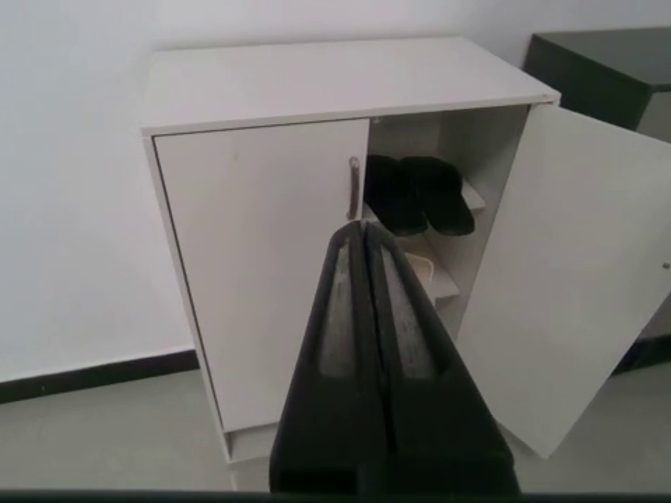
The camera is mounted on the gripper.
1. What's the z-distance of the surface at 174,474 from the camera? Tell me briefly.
The range from the camera to the surface at 174,474 is 89.4 cm.
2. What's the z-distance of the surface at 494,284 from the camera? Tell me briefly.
The range from the camera to the surface at 494,284 is 73.0 cm.
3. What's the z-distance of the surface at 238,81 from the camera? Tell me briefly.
The range from the camera to the surface at 238,81 is 53.3 cm.
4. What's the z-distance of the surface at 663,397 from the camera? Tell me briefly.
The range from the camera to the surface at 663,397 is 111.0 cm.
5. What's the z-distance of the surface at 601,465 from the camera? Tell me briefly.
The range from the camera to the surface at 601,465 is 98.7 cm.
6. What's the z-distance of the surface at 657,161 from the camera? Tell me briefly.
The range from the camera to the surface at 657,161 is 49.2 cm.
